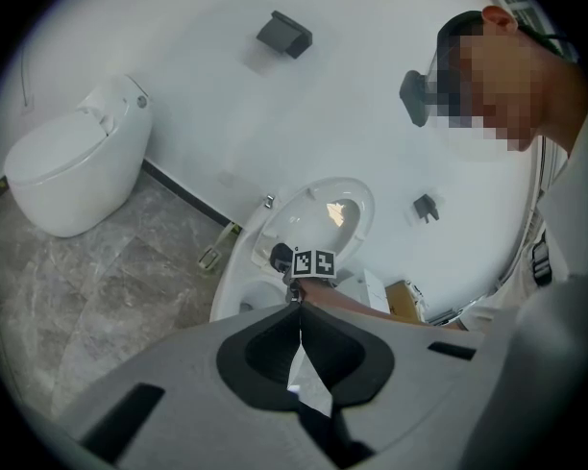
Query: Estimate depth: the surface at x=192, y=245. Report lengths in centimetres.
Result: 75.9 centimetres or so.
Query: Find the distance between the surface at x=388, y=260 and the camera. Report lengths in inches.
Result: Somewhere near 43.5 inches.
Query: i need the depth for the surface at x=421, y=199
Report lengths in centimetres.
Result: That's 70.7 centimetres.
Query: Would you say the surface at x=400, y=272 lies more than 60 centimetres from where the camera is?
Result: Yes.
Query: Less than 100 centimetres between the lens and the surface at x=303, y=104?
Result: Yes.
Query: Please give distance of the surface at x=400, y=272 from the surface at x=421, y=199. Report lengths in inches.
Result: ~31.8 inches
